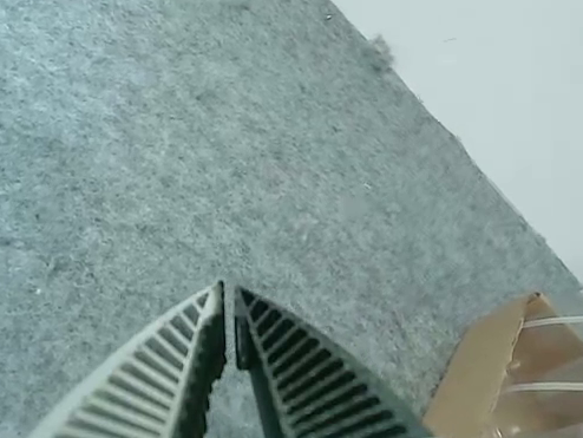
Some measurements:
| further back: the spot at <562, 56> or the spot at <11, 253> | The spot at <562, 56> |
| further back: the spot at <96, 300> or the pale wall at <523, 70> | The pale wall at <523, 70> |
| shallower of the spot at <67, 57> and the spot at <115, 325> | The spot at <115, 325> |
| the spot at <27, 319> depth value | 17.9 centimetres |
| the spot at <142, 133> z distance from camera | 25.0 centimetres |
